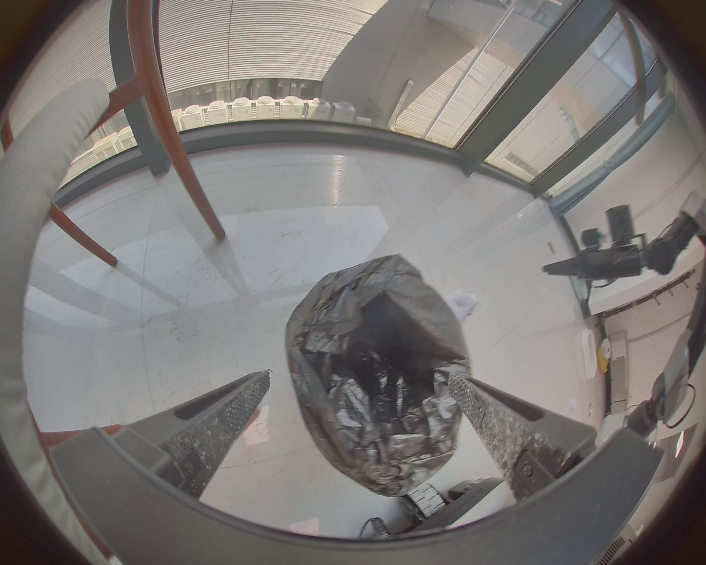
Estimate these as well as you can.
[INFO] the point at (259, 352) depth (from camera) (cm): 36.7
[INFO] the point at (262, 366) depth (from camera) (cm): 36.0
[INFO] the point at (409, 121) depth (from camera) (cm): 69.9
[INFO] the point at (400, 233) depth (from camera) (cm): 59.5
[INFO] the point at (458, 289) depth (from camera) (cm): 59.8
